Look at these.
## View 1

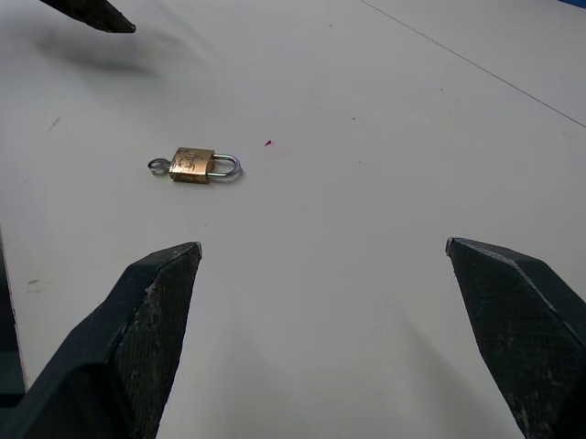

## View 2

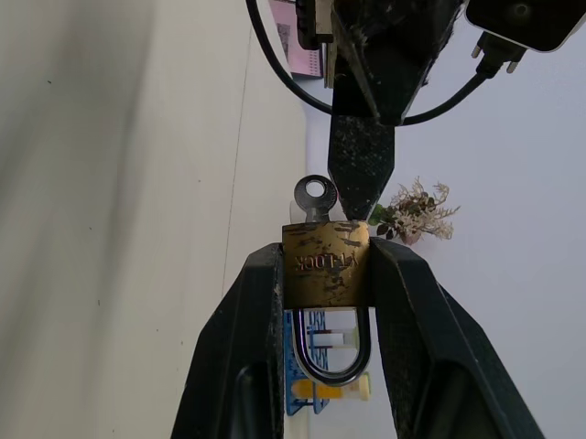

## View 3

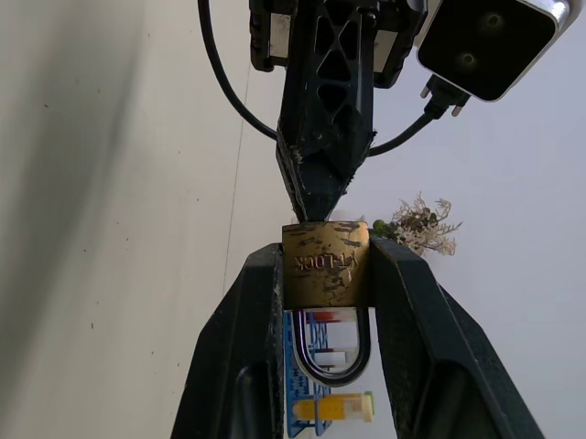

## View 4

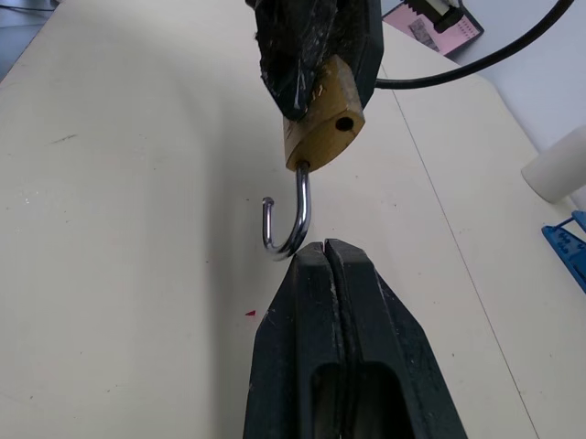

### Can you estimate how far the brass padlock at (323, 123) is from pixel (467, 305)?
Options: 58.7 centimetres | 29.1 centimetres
29.1 centimetres

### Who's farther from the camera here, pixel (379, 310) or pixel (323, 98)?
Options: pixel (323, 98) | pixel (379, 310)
pixel (323, 98)

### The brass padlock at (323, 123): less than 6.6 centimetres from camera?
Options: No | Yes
No

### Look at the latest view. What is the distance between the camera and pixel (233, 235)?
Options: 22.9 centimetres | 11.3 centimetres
22.9 centimetres

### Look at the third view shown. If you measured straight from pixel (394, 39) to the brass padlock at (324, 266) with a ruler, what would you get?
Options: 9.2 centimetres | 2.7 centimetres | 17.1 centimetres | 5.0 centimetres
9.2 centimetres

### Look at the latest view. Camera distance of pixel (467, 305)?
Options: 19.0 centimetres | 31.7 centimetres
31.7 centimetres

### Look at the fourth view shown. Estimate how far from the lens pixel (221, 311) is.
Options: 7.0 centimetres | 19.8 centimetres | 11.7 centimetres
19.8 centimetres

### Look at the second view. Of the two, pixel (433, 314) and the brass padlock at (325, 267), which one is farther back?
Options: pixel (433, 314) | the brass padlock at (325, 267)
the brass padlock at (325, 267)

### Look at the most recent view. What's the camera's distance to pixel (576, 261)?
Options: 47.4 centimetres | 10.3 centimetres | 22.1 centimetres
47.4 centimetres

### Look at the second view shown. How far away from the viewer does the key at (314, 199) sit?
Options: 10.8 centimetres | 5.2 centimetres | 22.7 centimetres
10.8 centimetres

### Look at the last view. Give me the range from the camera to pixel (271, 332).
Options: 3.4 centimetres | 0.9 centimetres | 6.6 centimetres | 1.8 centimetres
6.6 centimetres

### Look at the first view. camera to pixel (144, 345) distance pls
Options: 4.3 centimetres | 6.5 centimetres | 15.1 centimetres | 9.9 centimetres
6.5 centimetres

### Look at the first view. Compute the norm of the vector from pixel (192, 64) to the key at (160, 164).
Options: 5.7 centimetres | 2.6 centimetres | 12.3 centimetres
12.3 centimetres

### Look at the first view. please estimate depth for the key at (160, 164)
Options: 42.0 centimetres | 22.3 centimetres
22.3 centimetres

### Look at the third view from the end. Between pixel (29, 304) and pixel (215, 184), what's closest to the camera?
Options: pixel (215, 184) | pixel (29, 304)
pixel (29, 304)

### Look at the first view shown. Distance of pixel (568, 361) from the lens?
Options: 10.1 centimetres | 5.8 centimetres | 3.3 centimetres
5.8 centimetres

